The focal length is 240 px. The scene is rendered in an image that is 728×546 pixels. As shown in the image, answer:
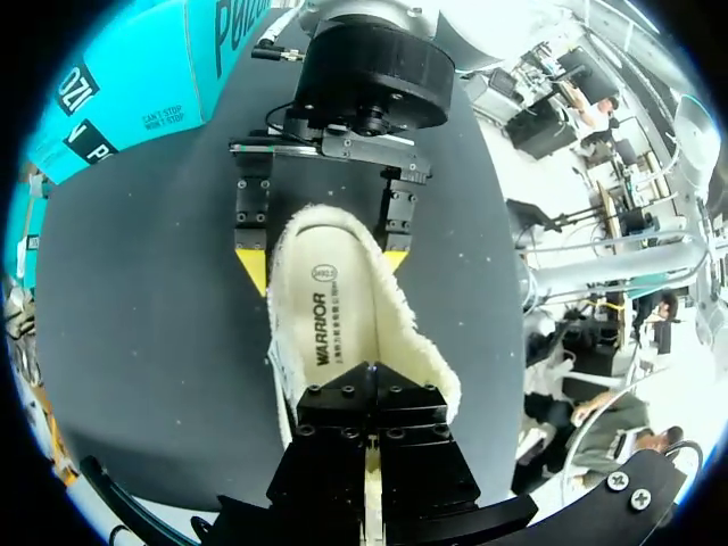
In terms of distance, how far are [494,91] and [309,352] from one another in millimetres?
1951

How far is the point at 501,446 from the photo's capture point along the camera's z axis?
0.25 metres

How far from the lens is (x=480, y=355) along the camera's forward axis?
24.6 centimetres

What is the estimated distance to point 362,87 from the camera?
0.219 ft

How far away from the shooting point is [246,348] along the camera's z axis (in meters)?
0.16

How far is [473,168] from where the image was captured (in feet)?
0.93

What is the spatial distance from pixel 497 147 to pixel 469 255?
1881 millimetres

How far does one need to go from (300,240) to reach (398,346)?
0.09m

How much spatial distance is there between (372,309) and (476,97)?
186.0 cm

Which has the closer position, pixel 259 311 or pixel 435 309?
pixel 259 311

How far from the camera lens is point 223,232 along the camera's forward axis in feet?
0.54

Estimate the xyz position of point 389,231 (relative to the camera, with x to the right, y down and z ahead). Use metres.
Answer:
(0.013, -0.035, 0.170)

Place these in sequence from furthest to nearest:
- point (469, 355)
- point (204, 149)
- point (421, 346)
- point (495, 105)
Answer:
point (495, 105), point (469, 355), point (204, 149), point (421, 346)

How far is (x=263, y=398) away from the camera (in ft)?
0.53

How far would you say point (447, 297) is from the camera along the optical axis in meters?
0.23

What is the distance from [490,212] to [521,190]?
5.829ft

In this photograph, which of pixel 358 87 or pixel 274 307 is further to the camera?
pixel 274 307

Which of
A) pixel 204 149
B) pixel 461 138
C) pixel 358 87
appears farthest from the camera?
pixel 461 138

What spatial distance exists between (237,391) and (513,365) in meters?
0.32

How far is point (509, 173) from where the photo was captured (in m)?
1.52

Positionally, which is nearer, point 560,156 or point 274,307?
point 274,307

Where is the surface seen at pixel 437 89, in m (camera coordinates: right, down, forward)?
(0.026, -0.075, 0.070)

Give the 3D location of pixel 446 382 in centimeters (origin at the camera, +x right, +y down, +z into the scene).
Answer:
(3.5, 4.7, 10.0)
